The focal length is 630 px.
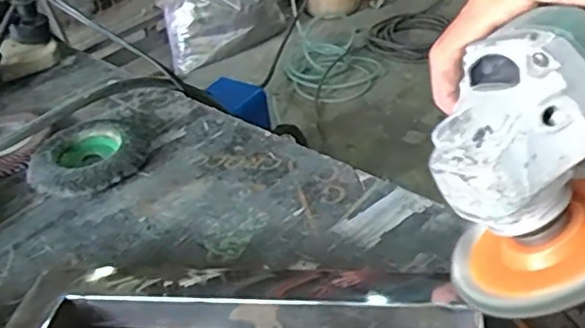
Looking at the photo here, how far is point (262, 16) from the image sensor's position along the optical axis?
2.32 meters

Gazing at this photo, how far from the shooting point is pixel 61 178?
0.47 metres

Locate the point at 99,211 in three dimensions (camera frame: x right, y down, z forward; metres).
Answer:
(-0.138, 0.034, 0.451)

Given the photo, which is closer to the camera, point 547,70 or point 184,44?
point 547,70

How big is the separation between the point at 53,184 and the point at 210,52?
183.9 centimetres

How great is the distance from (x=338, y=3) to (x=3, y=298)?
2.13 metres

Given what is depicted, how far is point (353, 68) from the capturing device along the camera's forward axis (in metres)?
2.09

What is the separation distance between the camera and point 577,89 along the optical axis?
263 millimetres

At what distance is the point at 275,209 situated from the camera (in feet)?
1.41

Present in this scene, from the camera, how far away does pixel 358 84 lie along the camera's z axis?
6.593 ft

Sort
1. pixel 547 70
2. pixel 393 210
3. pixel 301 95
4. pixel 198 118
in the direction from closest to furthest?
pixel 547 70
pixel 393 210
pixel 198 118
pixel 301 95

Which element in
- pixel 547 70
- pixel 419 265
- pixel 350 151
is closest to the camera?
pixel 547 70

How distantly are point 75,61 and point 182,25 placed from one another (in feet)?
5.25

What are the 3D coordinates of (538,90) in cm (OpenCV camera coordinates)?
(10.3, -3.1, 26.6)

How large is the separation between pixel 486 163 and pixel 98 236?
10.77 inches

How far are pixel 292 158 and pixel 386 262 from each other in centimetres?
12.8

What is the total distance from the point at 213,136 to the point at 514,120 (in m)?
0.29

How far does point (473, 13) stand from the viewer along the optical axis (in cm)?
30.8

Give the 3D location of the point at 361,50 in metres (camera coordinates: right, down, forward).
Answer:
(0.238, -0.390, 2.177)

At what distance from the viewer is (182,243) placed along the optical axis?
416mm

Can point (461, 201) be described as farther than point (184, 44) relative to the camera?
No

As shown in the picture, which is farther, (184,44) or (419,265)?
(184,44)

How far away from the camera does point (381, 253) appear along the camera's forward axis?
38.7 centimetres
